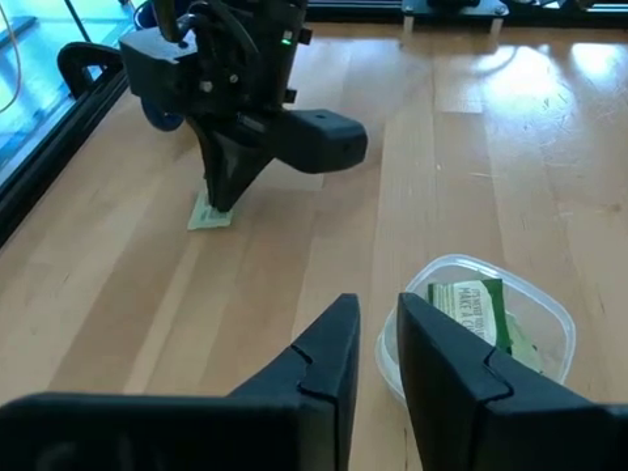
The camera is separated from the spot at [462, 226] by 12.8 inches.
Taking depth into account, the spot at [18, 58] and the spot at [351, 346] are 130.3 inches apart.
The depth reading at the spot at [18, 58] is 103.1 inches.
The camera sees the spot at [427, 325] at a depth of 3.3 inches.
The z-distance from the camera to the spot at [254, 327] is 10.9 inches.
